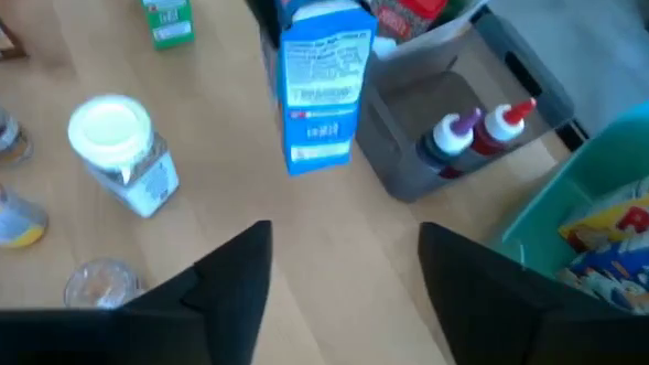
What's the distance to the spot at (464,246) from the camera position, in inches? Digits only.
3.4
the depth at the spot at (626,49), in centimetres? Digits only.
204.0
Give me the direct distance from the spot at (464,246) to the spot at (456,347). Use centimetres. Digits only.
2.4
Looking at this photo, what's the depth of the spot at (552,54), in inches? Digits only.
73.6
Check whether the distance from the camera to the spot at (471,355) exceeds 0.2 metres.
No
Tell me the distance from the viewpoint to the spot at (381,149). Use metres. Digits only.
0.333
